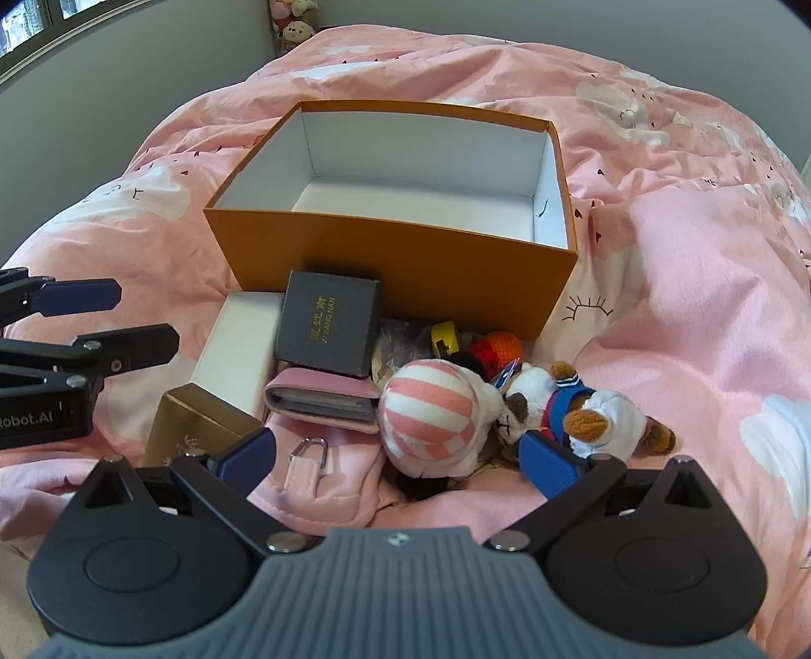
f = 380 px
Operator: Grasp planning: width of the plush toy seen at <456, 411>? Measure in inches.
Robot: 2.6 in wide.
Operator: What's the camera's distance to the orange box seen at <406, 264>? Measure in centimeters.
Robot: Maybe 28.5 cm.
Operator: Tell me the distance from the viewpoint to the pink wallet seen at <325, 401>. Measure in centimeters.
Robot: It's roughly 22.3 cm from the lens.
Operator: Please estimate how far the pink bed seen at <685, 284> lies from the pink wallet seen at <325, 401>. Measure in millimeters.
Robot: I'd say 286 mm.
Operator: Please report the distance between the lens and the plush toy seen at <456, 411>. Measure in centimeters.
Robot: The plush toy seen at <456, 411> sits about 18.8 cm away.
